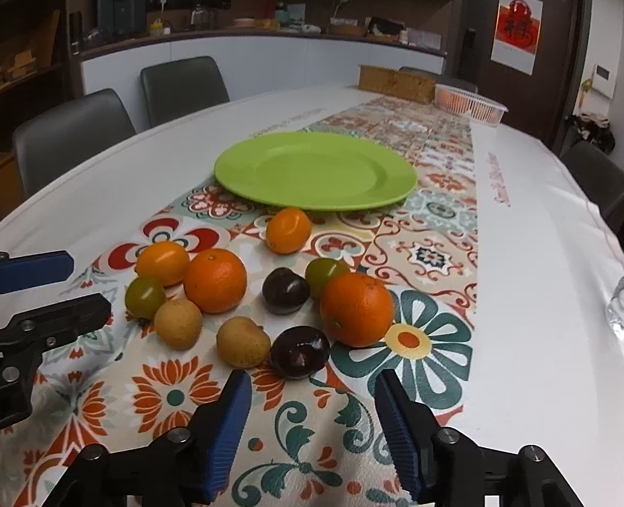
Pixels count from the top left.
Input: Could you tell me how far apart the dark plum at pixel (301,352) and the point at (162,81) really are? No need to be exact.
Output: 1157 mm.
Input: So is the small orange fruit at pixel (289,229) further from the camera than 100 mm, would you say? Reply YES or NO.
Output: YES.
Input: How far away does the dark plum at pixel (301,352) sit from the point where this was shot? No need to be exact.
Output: 143 mm.
